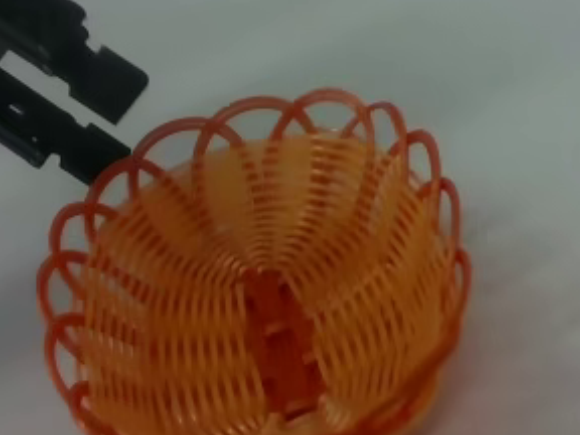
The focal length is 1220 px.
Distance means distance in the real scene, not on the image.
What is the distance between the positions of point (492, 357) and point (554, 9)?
22.5 centimetres

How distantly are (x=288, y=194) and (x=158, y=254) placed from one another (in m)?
0.05

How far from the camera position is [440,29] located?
1.743ft

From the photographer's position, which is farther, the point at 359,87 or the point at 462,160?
the point at 359,87

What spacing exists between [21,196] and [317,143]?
150mm

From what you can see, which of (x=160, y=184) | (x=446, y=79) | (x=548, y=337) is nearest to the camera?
(x=548, y=337)

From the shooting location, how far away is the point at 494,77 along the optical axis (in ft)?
1.57

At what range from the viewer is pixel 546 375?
33.0 centimetres

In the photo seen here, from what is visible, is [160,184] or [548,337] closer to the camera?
[548,337]

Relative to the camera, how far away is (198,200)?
1.375 ft

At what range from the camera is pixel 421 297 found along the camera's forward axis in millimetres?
345

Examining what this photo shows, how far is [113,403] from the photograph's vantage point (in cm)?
33.4

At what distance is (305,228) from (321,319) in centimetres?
4.4

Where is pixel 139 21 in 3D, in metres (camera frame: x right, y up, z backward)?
(-0.079, 0.103, -0.636)

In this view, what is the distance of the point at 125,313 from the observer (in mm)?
377

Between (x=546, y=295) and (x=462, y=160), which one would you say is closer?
(x=546, y=295)

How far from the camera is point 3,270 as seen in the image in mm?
455

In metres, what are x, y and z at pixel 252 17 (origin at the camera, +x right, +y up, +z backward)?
(-0.019, 0.099, -0.600)

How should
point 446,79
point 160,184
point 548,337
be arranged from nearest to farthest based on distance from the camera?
point 548,337
point 160,184
point 446,79

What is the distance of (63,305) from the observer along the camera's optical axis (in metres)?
0.42

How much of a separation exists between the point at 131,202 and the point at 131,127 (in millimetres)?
124

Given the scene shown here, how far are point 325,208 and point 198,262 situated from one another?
0.05m

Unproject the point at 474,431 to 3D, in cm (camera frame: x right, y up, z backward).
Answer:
(4.8, -5.5, -32.1)
